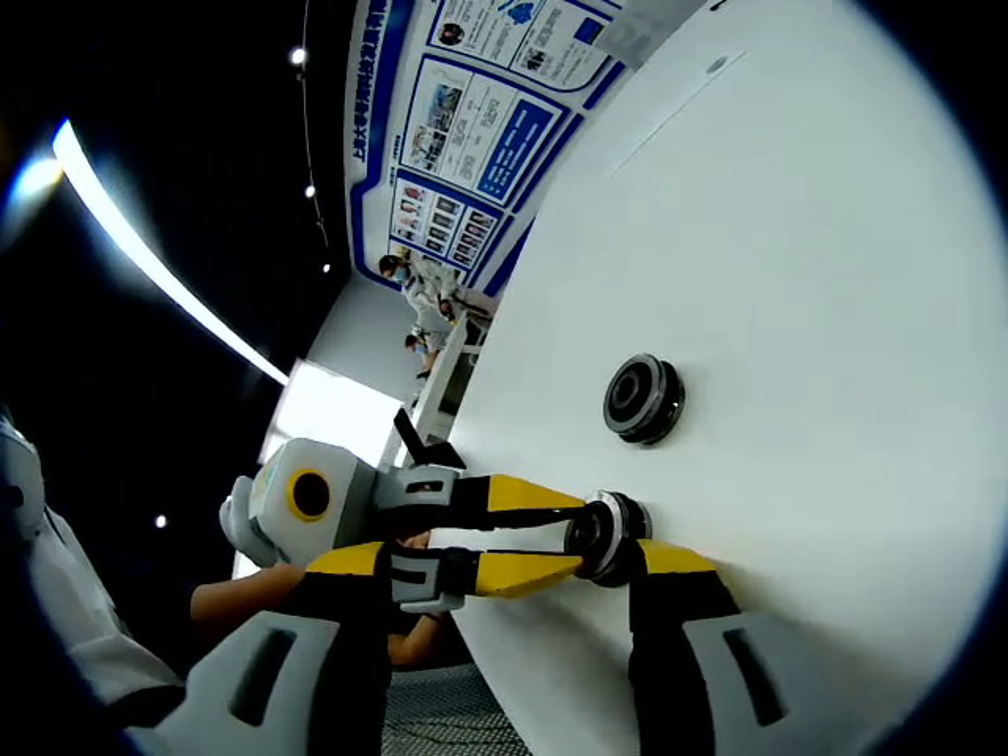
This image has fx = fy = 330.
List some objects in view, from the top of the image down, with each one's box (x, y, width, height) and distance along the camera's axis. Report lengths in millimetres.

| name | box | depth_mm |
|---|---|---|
| blue and white poster | [400, 58, 164, 147] | 1839 |
| blue and white poster | [391, 172, 108, 99] | 2918 |

